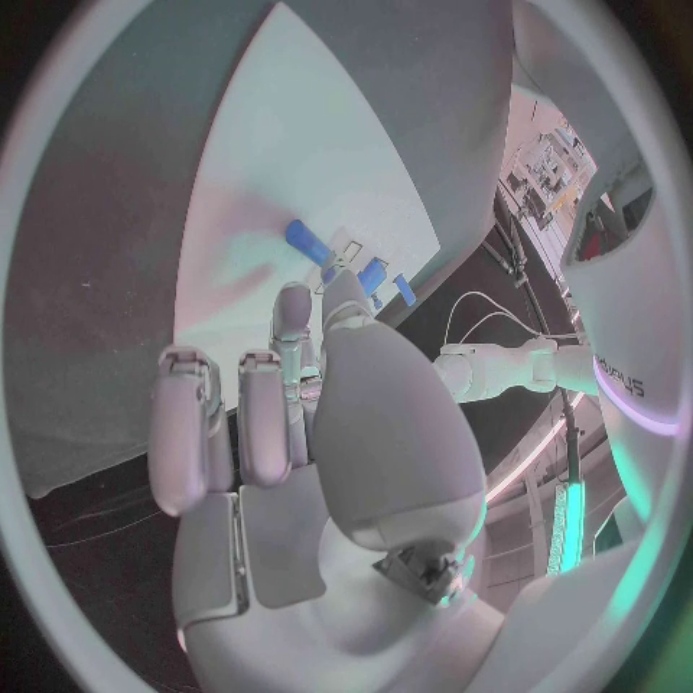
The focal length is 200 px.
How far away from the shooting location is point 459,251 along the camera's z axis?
18.48 inches

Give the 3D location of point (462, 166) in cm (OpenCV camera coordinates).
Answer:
(14.9, -17.3, 16.9)

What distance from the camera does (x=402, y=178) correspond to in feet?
0.464

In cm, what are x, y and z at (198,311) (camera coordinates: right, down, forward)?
(-10.3, -2.0, 12.0)

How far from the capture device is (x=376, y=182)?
0.429ft

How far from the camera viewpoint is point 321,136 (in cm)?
8.2

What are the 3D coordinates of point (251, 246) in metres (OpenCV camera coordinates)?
(-0.056, -0.051, 0.112)

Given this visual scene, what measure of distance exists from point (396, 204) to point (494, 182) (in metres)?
0.272

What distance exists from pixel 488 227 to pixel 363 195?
59.4 centimetres

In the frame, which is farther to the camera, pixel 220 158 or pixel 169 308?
pixel 169 308

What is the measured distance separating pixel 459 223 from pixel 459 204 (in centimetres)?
7.1

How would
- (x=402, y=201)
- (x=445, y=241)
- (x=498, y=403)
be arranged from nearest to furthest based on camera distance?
(x=402, y=201) < (x=445, y=241) < (x=498, y=403)

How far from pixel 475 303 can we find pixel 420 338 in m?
0.253

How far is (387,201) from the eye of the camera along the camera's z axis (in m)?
0.155

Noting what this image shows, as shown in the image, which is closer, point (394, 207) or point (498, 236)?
point (394, 207)

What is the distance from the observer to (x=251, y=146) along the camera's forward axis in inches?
2.65

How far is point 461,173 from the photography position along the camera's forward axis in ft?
0.588

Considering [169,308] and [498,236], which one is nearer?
[169,308]

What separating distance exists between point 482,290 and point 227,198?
32.72 inches

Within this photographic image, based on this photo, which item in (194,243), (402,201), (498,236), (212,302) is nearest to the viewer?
(194,243)

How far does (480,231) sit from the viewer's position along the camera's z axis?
0.434 meters

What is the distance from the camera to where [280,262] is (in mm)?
139

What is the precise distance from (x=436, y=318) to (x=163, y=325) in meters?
0.809
